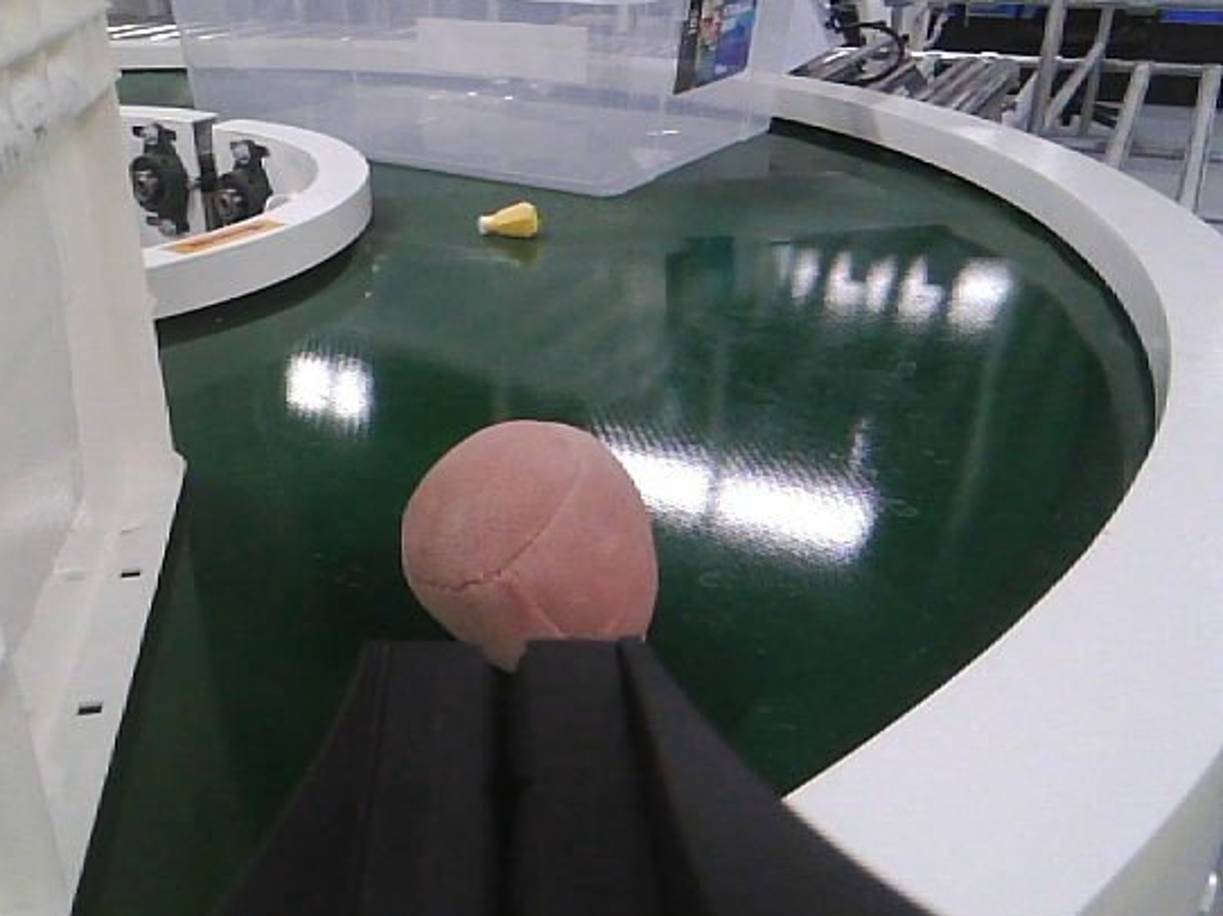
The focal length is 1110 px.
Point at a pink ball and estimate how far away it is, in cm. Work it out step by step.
Pixel: (529, 542)
Edges: (405, 569), (649, 511)
Apparent size = sqrt((649 - 405)^2 + (569 - 511)^2) = 251 px
Real size: about 7.7 cm
Distance = focal length * real size / apparent size = 1110 * 7.7 / 251 = 34.1 cm
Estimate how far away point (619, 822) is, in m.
0.09
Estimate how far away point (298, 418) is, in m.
0.55
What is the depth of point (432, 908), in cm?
7.5
